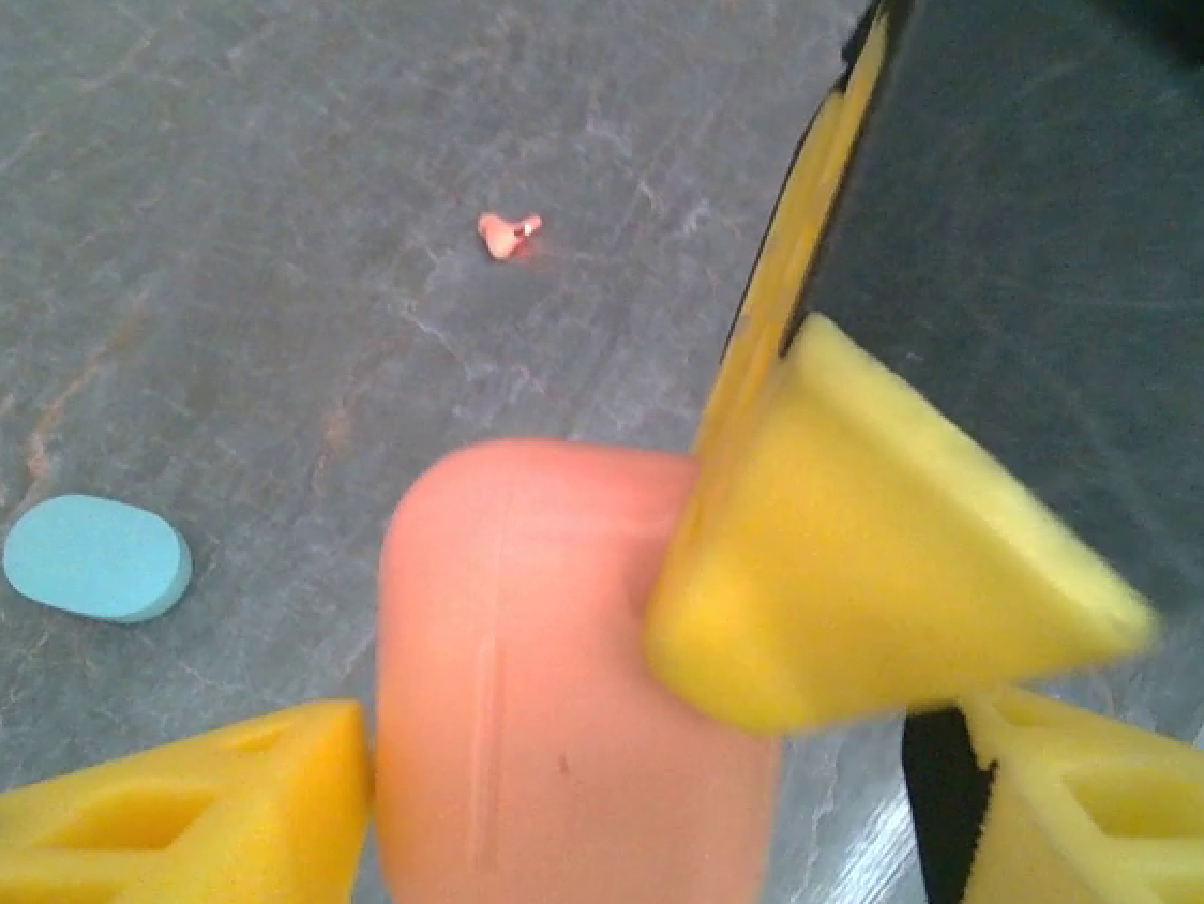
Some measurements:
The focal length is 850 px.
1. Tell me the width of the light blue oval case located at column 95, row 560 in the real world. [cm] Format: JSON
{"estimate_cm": 4}
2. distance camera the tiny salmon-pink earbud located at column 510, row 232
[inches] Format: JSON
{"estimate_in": 16}
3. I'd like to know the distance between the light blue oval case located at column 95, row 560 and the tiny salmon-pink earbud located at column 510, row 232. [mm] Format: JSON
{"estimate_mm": 218}
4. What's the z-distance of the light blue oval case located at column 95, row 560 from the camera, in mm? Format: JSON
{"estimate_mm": 299}
